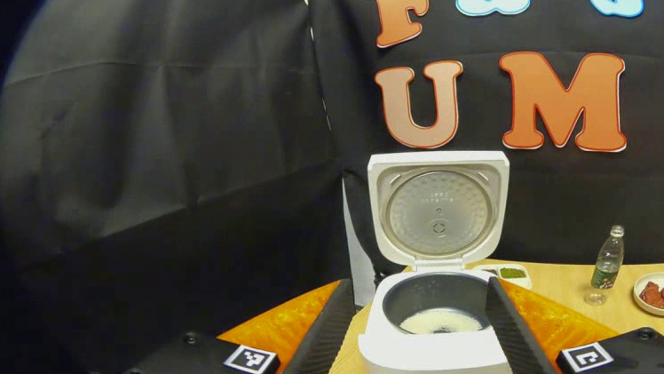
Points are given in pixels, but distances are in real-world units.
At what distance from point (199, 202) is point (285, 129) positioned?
0.42 meters

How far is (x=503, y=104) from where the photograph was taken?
644 millimetres

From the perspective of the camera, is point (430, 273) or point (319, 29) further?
point (319, 29)

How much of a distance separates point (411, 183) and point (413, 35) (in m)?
0.67

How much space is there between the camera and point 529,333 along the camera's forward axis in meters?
0.07

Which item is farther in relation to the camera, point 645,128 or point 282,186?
point 282,186

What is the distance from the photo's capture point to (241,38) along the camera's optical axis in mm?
794

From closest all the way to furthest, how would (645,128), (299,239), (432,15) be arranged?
(645,128)
(432,15)
(299,239)

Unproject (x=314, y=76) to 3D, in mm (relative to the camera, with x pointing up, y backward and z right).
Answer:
(504, -1090, -93)

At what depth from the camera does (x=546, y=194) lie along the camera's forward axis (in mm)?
616

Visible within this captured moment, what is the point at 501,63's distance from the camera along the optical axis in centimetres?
60.5

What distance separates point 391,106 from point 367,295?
3.474 ft

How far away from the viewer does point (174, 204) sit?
0.61m

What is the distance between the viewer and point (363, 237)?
4.052 ft

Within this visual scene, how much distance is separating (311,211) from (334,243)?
0.747ft

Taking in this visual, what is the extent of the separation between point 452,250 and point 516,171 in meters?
0.38

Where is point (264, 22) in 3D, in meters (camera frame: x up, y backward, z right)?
(0.670, -0.880, -0.299)

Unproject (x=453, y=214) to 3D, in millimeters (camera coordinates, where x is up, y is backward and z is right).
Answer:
(-58, -464, 211)

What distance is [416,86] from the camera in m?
0.84

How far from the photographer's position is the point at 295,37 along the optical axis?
101.5cm

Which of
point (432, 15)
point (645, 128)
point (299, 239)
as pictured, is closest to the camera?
point (645, 128)

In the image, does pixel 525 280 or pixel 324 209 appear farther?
pixel 324 209

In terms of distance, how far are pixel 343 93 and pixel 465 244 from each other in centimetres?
83.5
